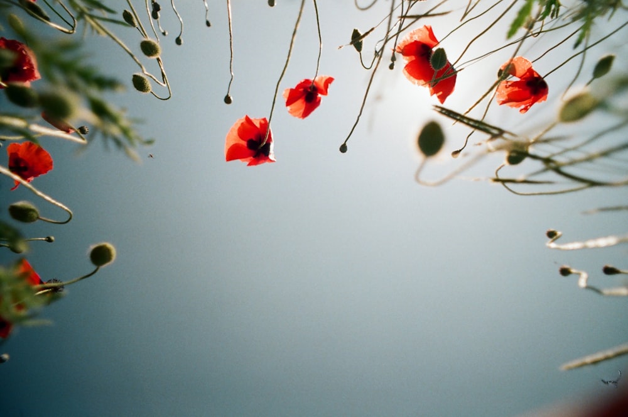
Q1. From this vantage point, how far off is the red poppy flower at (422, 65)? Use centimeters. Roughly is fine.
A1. Roughly 34 cm.

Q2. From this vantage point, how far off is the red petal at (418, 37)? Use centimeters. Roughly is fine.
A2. Roughly 35 cm.

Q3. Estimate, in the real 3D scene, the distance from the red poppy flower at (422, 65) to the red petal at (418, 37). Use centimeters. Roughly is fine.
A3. approx 3 cm

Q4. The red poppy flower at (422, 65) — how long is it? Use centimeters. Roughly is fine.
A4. It's about 7 cm long.

